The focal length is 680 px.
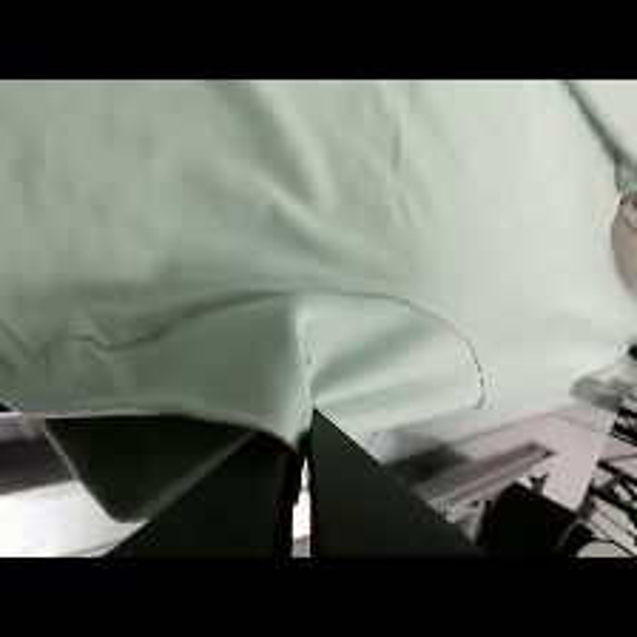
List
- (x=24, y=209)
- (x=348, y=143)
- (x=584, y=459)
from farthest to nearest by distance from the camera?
(x=584, y=459) > (x=348, y=143) > (x=24, y=209)

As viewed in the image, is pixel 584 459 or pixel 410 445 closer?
pixel 410 445

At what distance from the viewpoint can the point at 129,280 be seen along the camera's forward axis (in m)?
0.26

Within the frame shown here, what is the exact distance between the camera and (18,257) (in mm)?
225

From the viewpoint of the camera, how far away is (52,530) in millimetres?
277

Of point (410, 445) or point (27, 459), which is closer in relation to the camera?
point (27, 459)

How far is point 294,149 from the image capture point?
291 millimetres

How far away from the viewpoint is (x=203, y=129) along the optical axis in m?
0.26

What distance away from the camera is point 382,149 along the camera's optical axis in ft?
1.11

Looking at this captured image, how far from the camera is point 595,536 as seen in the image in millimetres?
650

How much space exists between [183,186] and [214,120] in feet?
0.09

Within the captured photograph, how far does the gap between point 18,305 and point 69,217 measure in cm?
3.4

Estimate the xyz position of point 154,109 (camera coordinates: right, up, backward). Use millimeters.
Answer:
(-50, 77, -239)

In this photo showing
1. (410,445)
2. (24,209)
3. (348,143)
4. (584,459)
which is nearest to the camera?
(24,209)

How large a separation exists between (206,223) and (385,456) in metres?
0.28

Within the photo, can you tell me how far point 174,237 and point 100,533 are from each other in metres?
0.13

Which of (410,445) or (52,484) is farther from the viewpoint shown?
(410,445)

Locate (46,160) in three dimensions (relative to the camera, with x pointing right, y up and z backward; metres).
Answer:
(-0.080, 0.054, -0.218)

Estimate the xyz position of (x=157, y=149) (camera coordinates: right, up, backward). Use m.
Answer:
(-0.050, 0.065, -0.246)

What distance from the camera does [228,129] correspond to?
0.872 feet

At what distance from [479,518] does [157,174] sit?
53.0 cm

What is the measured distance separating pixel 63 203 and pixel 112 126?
3.1cm

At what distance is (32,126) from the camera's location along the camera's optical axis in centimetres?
21.0
